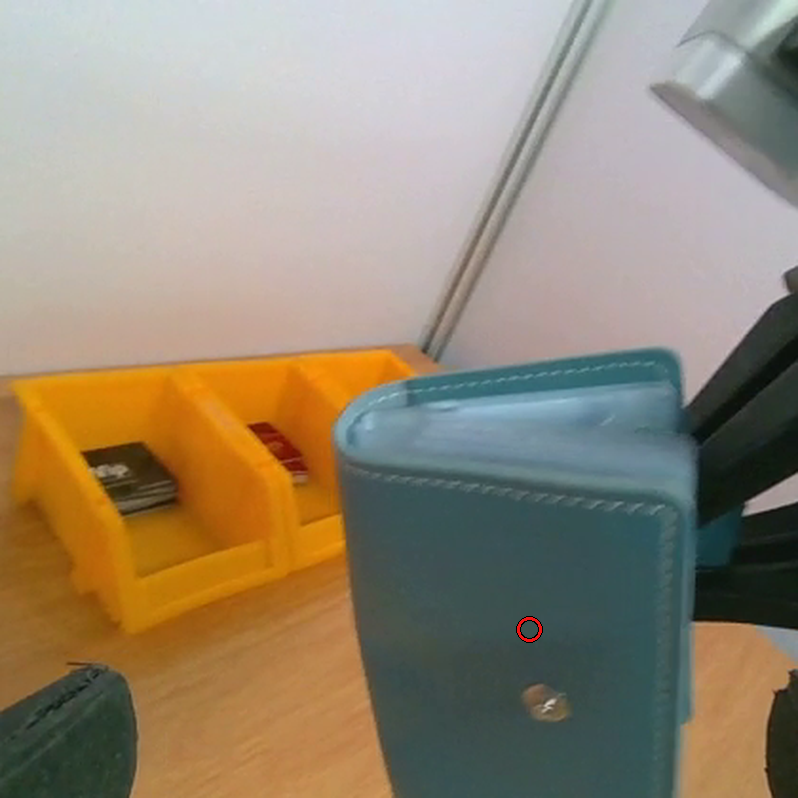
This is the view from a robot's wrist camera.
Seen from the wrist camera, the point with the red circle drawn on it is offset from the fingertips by 14 millimeters to the right.
